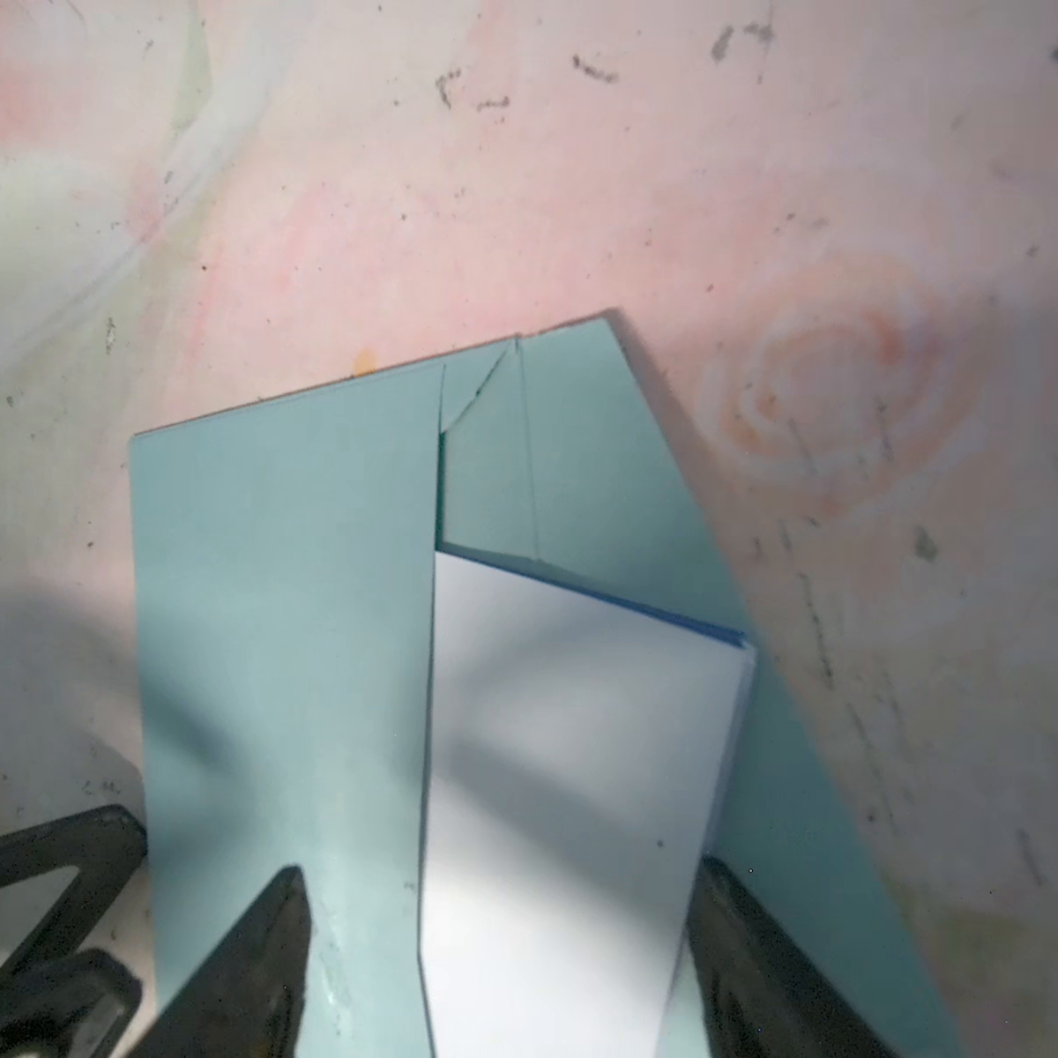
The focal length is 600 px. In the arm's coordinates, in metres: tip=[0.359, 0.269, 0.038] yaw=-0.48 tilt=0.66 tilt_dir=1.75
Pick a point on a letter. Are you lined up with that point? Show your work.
Letter: at (575, 778)
Going straight down, the gripper lands at: (529, 845)
Error right in the image ≈ 0.009 m
Error up in the image ≈ 0.013 m
Image right, in the arm's axes = (cos(yaw), sin(yaw)) = (cos(-0.48), sin(-0.48)) = (0.887, -0.462)
Image up, in the arm's axes = (-sin(yaw), cos(yaw)) = (0.462, 0.887)
Move = error right × image right + error up × image up = 0.009 × (0.887, -0.462) + 0.013 × (0.462, 0.887) = (0.014, 0.007) m
Goal = tip + move = (0.359, 0.269) + (0.014, 0.007) = (0.373, 0.276) m
Length of the move = √(0.014² + 0.007²) = 0.016 m
Lined up (within 0.02 m)? 0.016 < 0.02, so yes
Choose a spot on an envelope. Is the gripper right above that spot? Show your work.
Envelope: at (290, 642)
Going straight down, the gripper lands at: (529, 845)
Error right in the image ≈ -0.059 m
Error up in the image ≈ 0.033 m
Image right, in the arm's axes = (cos(yaw), sin(yaw)) = (cos(-0.48), sin(-0.48)) = (0.887, -0.462)
Image up, in the arm's axes = (-sin(yaw), cos(yaw)) = (0.462, 0.887)
Move = error right × image right + error up × image up = -0.059 × (0.887, -0.462) + 0.033 × (0.462, 0.887) = (-0.037, 0.057) m
Goal = tip + move = (0.359, 0.269) + (-0.037, 0.057) = (0.322, 0.326) m
Length of the move = √((-0.037)² + 0.057²) = 0.068 m
Lined up (within 0.02 m)? 0.068 ≥ 0.02, so no
